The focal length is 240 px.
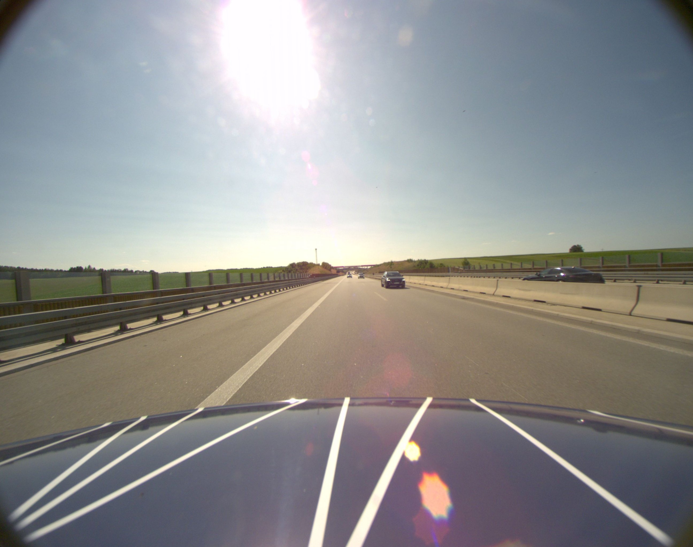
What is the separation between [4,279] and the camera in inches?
221

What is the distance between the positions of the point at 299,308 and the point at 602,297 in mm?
11003

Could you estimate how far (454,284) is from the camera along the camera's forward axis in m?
17.5

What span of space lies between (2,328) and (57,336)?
0.79 metres

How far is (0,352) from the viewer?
436 centimetres

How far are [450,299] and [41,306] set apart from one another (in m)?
16.2

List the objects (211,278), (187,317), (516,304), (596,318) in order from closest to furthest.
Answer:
(596,318)
(187,317)
(516,304)
(211,278)

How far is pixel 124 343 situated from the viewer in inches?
244

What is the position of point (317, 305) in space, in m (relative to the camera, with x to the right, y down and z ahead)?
(-1.60, 1.55, 12.72)

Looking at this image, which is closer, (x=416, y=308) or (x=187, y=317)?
(x=187, y=317)

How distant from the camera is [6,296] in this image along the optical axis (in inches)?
222

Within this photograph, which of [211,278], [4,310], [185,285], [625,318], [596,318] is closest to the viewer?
[4,310]

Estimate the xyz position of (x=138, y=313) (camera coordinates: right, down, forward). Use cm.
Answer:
(-763, 135, 888)

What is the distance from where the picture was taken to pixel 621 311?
6737 millimetres

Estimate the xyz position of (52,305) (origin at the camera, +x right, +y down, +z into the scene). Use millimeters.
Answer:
(-7584, 766, 6249)

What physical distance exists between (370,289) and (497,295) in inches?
528

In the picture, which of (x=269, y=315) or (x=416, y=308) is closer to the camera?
(x=269, y=315)

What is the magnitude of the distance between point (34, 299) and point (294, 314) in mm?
7006

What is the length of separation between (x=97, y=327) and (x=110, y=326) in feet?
0.84

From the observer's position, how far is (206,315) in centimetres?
1033

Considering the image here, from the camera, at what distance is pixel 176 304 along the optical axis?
35.6 ft

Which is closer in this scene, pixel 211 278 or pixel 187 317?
pixel 187 317

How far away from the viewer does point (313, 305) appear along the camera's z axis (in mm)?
13086
